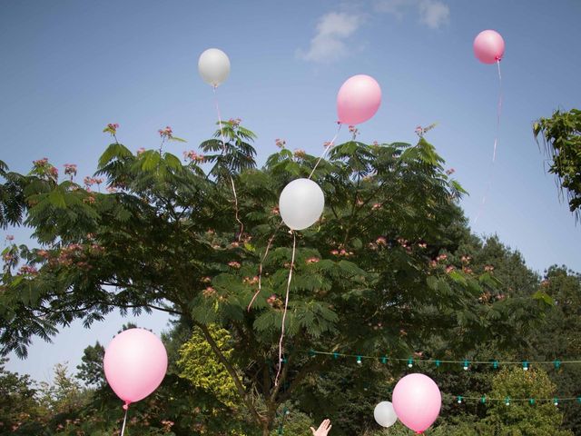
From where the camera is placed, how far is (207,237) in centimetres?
1305

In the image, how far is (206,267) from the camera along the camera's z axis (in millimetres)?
9938

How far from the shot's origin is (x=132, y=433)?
8328mm

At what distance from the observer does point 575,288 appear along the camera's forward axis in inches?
876

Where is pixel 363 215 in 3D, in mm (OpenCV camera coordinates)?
(1197, -37, 9727)

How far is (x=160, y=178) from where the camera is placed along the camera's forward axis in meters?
7.69

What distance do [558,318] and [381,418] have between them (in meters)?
13.3

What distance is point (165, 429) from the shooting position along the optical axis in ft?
28.1

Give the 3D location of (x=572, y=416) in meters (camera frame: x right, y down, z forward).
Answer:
(9.43, 6.64, 19.88)

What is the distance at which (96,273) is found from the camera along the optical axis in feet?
30.2

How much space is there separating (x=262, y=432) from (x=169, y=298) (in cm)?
282

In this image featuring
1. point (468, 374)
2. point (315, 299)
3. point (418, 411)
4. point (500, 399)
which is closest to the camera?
point (418, 411)

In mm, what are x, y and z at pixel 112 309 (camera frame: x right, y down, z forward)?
(-3367, 1722, 11211)

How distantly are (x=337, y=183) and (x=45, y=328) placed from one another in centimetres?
547

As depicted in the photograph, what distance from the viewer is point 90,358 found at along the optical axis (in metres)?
21.0

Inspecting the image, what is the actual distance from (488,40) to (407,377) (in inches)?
164

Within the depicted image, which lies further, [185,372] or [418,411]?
[185,372]

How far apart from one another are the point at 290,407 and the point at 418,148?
11.4 meters

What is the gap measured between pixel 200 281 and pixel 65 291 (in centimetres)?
213

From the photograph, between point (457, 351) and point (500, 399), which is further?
point (500, 399)

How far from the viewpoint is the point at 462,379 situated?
2002cm

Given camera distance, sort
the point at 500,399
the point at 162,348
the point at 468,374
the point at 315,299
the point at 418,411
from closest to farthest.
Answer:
1. the point at 162,348
2. the point at 418,411
3. the point at 315,299
4. the point at 500,399
5. the point at 468,374
